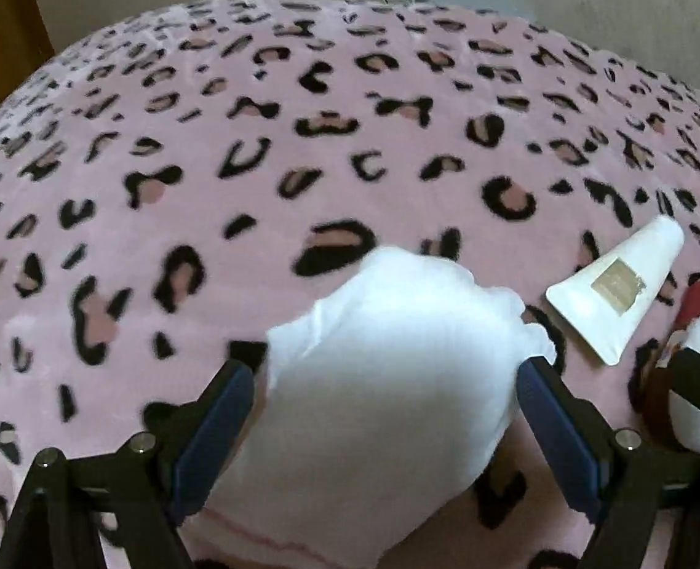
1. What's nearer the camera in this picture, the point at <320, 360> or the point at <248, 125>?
The point at <320, 360>
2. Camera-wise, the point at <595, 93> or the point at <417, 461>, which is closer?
The point at <417, 461>
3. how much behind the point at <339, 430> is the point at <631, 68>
0.207 meters
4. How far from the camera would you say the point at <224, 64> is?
0.272 meters
